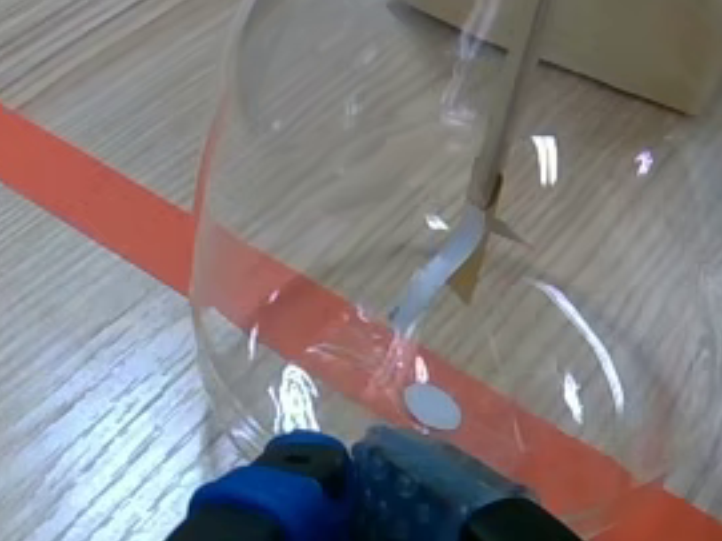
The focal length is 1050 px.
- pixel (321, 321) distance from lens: 9.2 in.
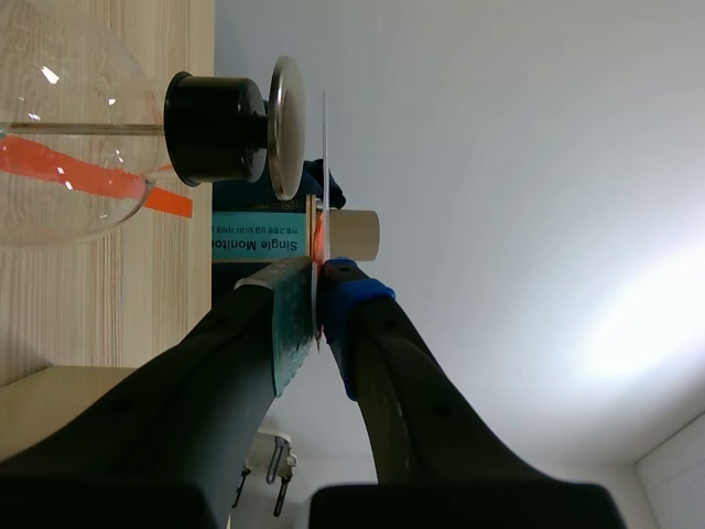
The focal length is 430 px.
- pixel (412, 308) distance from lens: 57.5 in.
